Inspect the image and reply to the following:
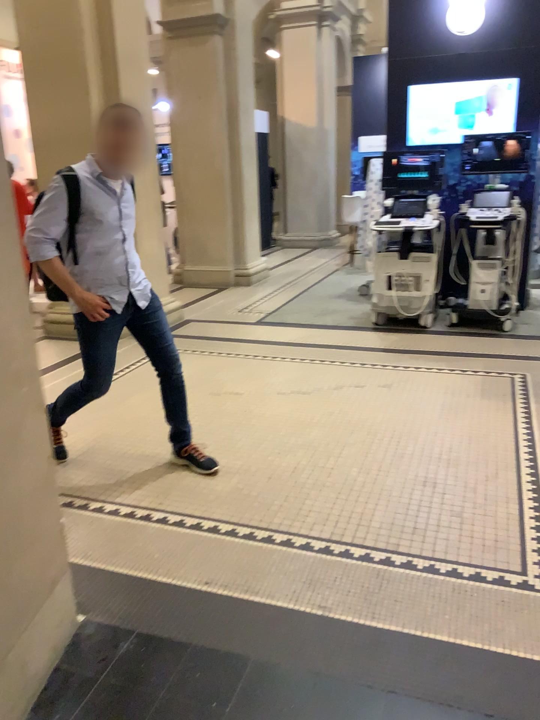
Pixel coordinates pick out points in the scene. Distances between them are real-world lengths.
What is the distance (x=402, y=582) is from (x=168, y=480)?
123cm

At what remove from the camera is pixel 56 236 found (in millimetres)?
2557

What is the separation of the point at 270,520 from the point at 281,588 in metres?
0.44

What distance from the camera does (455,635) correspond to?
187 centimetres

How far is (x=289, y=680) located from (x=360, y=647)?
24cm

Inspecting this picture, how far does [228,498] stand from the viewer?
2715 millimetres

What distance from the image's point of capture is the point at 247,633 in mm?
1901

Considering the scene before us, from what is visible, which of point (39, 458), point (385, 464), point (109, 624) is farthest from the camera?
point (385, 464)

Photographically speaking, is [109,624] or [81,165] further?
[81,165]

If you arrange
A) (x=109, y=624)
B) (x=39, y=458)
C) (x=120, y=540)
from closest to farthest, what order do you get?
(x=39, y=458)
(x=109, y=624)
(x=120, y=540)

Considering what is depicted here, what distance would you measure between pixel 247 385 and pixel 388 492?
5.51 ft

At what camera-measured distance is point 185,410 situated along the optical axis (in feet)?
12.3

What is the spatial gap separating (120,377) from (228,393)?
3.04 feet

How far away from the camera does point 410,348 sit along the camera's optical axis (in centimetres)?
480

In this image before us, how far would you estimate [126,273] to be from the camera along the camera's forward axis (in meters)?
2.80

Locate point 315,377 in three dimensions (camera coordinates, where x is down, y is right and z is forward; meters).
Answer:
(0.18, 0.33, 4.34)

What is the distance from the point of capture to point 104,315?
2697mm

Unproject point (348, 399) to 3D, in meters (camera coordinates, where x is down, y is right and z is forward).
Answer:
(0.31, 0.52, 3.90)

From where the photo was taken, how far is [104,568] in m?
2.25

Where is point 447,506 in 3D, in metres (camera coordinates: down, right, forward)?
(0.66, 0.76, 2.58)

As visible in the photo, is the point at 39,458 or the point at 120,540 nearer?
the point at 39,458

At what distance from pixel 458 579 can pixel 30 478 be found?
1.48 metres
